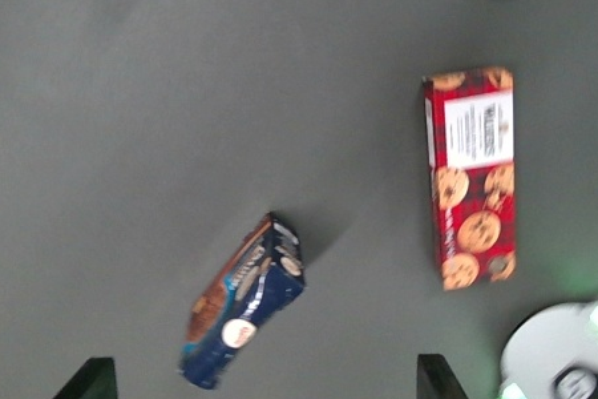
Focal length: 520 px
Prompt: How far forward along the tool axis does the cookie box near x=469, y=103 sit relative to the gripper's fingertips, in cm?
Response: Still 32.6 cm.

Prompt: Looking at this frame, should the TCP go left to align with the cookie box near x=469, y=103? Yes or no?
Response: no

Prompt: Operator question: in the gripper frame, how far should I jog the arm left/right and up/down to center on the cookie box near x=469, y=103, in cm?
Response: It's 17.0 cm right and 8.0 cm up.

